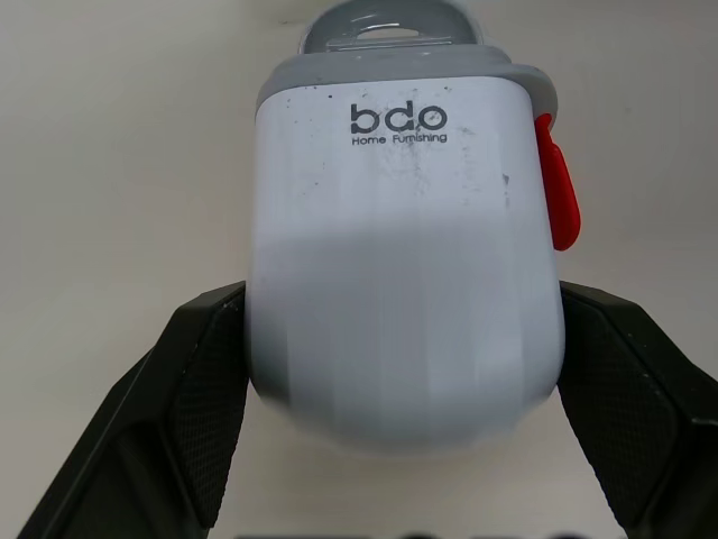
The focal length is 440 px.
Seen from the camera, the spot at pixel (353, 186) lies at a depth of 8.2 cm.
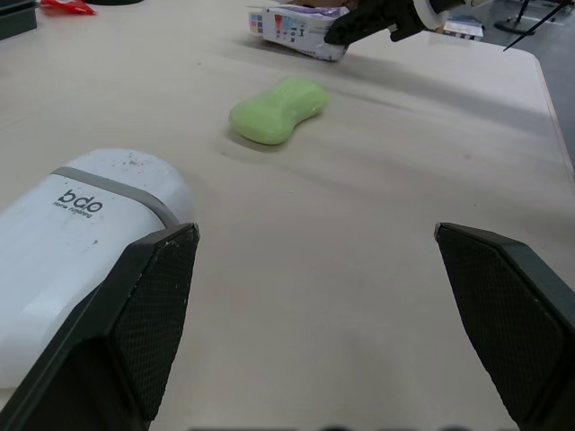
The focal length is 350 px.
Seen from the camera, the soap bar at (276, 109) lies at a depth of 25.7 cm.
